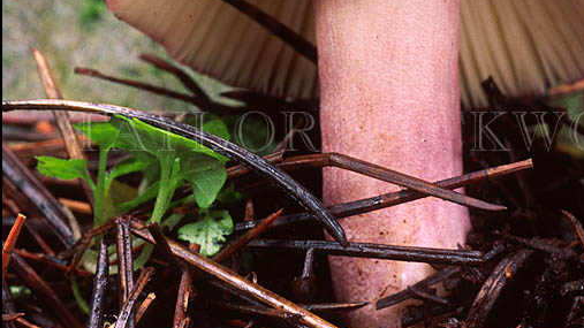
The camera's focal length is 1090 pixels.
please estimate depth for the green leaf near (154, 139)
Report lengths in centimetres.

15.2

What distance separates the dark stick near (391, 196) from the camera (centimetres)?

15.4

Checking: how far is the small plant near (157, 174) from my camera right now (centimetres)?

16.0

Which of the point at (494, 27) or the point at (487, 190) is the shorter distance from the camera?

point at (487, 190)

